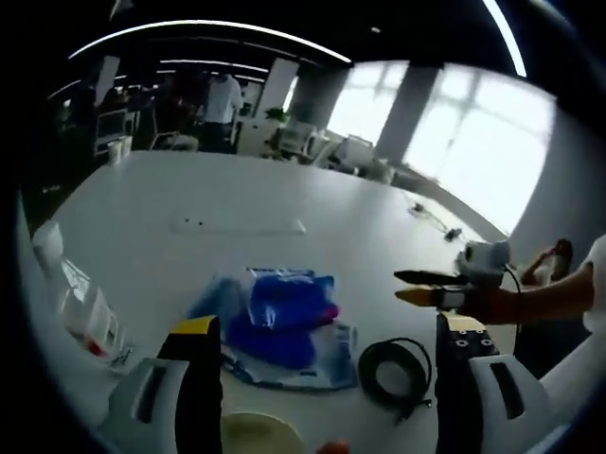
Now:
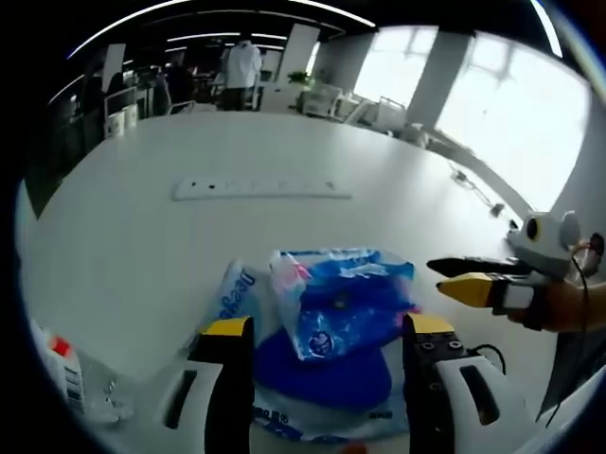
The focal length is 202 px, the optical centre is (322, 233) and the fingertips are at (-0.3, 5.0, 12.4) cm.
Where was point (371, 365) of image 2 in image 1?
[301, 339]
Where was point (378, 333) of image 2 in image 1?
[306, 318]
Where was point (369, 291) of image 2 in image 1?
[301, 292]
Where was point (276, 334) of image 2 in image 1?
[240, 315]
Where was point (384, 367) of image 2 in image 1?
[310, 343]
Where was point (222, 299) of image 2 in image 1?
[205, 298]
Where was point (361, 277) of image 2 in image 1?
[293, 282]
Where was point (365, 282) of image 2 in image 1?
[296, 286]
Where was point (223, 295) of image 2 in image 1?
[206, 295]
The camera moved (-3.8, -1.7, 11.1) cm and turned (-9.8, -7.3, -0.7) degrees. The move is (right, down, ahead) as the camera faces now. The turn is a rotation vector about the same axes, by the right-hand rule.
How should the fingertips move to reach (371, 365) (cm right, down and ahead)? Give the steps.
In image 1: (301, 339)
Lens distortion: too large to triangulate
Depth by eye ≈ 13.8 cm
Right of the camera ≈ 4.1 cm
Down from the camera ≈ 11.0 cm
From the fingertips = (right, down, depth) - fingertips = (4.1, 11.0, 13.8) - (-0.3, 5.0, 12.4) = (4.4, 6.0, 1.4) cm
Is that point where the fingertips would close? no
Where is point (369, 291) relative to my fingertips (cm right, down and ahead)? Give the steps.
In image 1: (301, 292)
Lens distortion: too large to triangulate
Depth by eye ≈ 17.0 cm
Right of the camera ≈ 4.2 cm
Down from the camera ≈ 5.1 cm
From the fingertips = (right, down, depth) - fingertips = (4.2, 5.1, 17.0) - (-0.3, 5.0, 12.4) = (4.5, 0.1, 4.6) cm
Is that point where the fingertips would close? no
